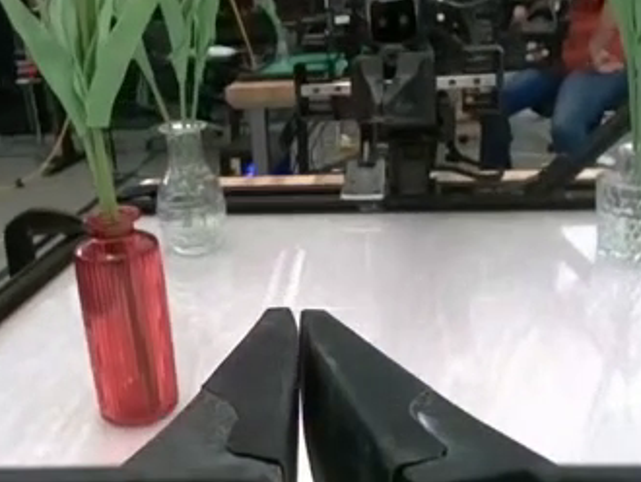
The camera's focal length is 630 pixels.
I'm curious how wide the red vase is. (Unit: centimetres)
About 5.2 cm.
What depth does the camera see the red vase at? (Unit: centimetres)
About 38.1 cm.
